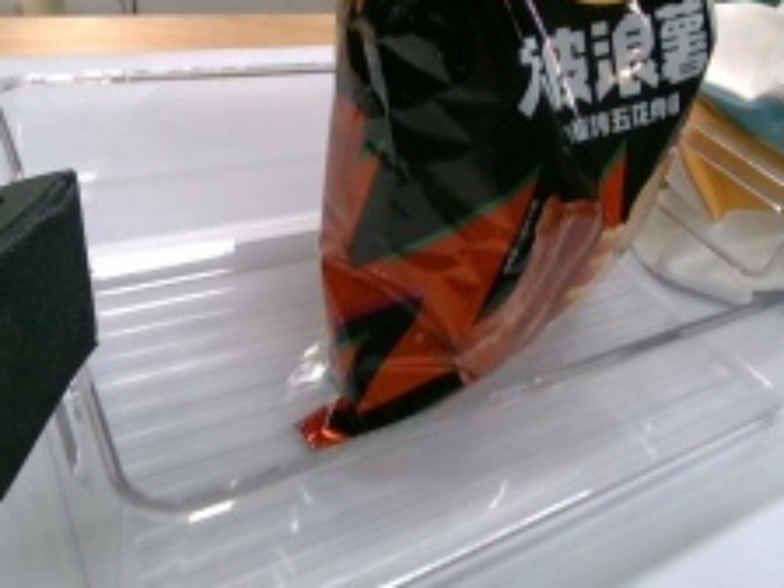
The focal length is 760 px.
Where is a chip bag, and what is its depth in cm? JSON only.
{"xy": [509, 85], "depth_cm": 18.6}
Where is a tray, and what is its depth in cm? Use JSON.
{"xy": [155, 295], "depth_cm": 28.3}
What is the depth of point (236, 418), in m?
0.24
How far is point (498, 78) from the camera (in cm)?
18.6
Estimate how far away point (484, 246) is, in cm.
20.7
